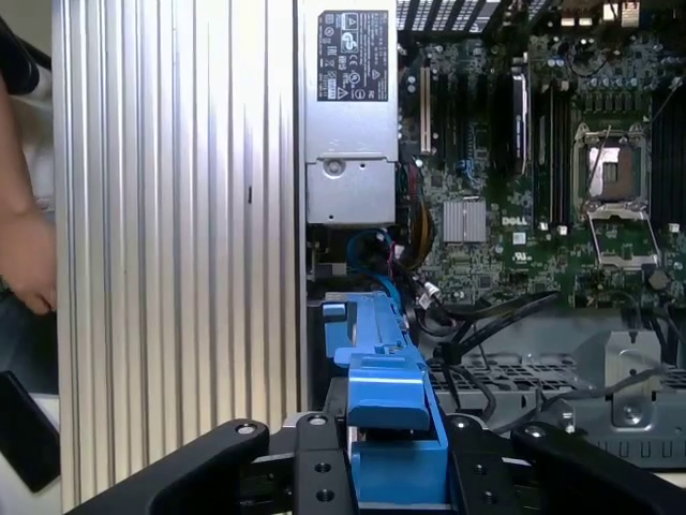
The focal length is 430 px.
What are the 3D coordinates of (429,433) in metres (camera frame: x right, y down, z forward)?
(0.022, 0.043, 0.107)

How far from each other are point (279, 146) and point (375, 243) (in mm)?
170

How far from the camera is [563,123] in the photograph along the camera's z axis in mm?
428

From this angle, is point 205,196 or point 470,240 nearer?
point 470,240

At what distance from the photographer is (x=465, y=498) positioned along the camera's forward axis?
79 millimetres

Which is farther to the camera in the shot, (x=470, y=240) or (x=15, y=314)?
(x=15, y=314)

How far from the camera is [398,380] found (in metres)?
0.105

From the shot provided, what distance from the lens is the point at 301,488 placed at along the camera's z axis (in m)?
0.079

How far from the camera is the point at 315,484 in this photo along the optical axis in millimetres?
81

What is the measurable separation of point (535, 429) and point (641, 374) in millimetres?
297

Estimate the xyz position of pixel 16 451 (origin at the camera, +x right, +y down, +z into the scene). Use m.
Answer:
(-0.455, 0.263, 0.583)

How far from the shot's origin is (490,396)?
0.362m

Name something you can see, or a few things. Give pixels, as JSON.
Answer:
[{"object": "blue carrier", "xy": [377, 355]}, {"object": "blue cable", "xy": [349, 252]}]

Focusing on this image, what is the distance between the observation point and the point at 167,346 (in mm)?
467

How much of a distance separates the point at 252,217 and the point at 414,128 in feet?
0.645

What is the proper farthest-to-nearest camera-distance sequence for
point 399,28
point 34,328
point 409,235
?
1. point 34,328
2. point 399,28
3. point 409,235

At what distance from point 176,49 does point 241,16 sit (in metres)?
0.081

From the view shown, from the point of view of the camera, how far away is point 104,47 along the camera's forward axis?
18.30 inches
